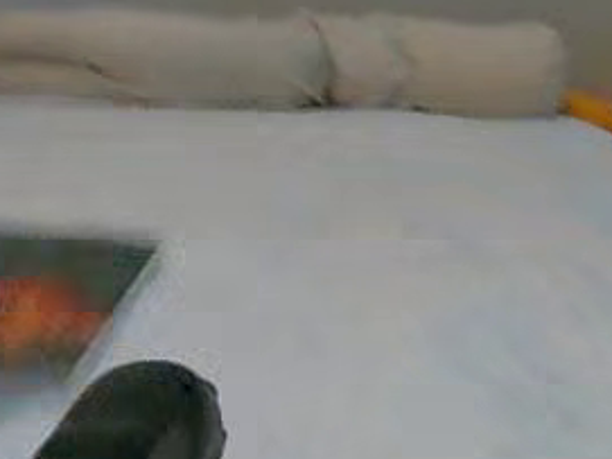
> From where this photo was taken, how far away is the spot at (x=1, y=392), in meters? A rough figure will do. Answer in JSON.
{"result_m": 0.40}
> closest to cam between the spot at (x=143, y=442) and the spot at (x=493, y=347)? Answer in JSON.
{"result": "spot at (x=143, y=442)"}
> Is the spot at (x=353, y=414) or is the spot at (x=120, y=286) the farther one from the camera? Answer in JSON.
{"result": "spot at (x=120, y=286)"}
> Report the depth value at the spot at (x=7, y=358). I need it in meters. A rough figure will do. Answer in JSON.
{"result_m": 0.43}
> Report the depth value at the spot at (x=385, y=299). I need it in meters. A rough figure will do. Answer in JSON.
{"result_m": 0.54}
> How far is the spot at (x=120, y=286) away from the spot at (x=493, y=347), in meters? A rough figure will do. Answer in JSON.
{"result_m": 0.21}
> Now find how far the spot at (x=385, y=299) is from the spot at (x=7, y=358). I need it in meters. A rough figure will do. Answer in JSON.
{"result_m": 0.22}
> Give me the direct distance from the spot at (x=143, y=442) to the spot at (x=353, y=414). I need it in meters. A rough figure will do. Answer in JSON.
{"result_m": 0.33}
